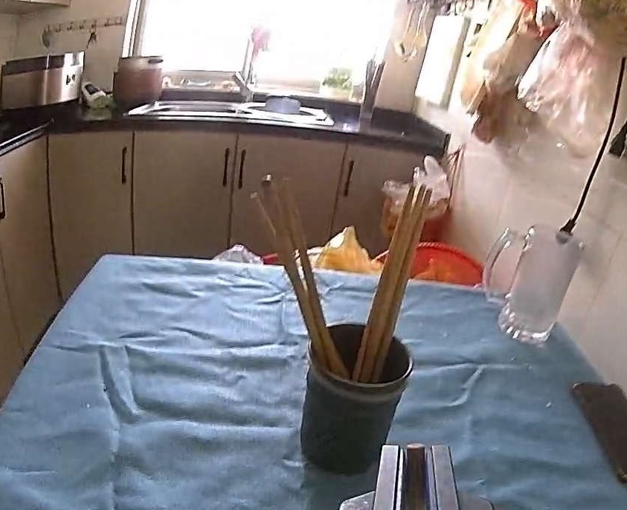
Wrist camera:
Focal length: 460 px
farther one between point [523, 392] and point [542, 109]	point [542, 109]
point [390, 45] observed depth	71.8in
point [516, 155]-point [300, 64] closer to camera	point [516, 155]
